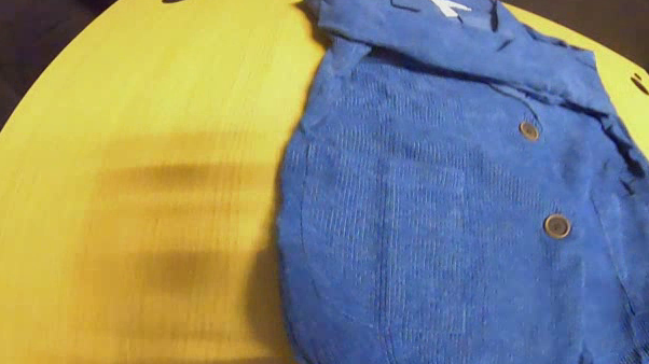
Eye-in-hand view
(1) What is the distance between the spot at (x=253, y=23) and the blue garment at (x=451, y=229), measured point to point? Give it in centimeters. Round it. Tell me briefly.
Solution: It comes to 36 cm.
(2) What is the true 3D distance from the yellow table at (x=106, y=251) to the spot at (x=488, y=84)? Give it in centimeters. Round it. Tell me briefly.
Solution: 40 cm
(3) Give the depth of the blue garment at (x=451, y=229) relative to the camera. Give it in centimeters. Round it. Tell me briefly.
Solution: Maybe 24 cm.
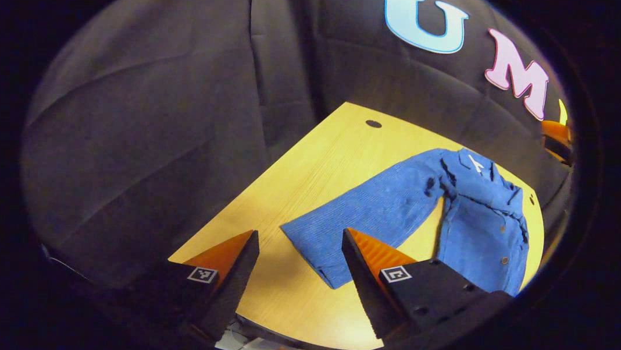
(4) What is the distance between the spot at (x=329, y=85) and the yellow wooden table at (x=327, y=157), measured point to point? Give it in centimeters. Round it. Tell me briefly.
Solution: It comes to 45 cm.
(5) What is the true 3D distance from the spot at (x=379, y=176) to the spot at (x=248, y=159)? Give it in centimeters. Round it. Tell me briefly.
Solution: 59 cm
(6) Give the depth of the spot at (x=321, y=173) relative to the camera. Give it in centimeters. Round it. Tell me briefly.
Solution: Maybe 37 cm.
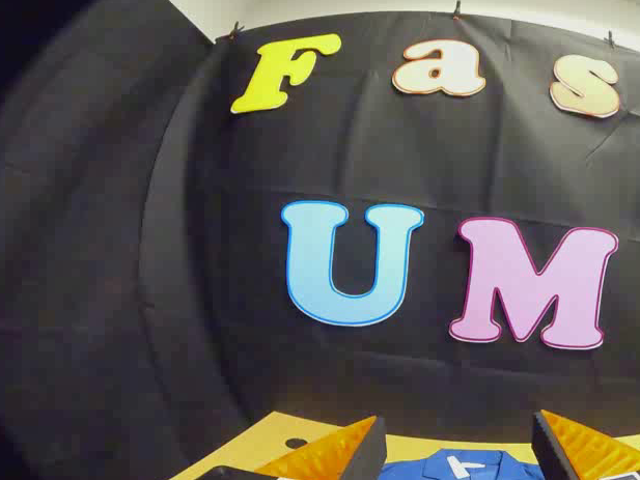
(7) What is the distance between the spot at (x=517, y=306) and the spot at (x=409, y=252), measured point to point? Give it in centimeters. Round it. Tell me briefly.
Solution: It comes to 27 cm.
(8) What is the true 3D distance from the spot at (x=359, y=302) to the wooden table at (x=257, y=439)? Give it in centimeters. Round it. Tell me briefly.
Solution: 48 cm
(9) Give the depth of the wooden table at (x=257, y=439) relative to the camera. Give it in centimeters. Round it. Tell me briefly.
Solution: Maybe 69 cm.
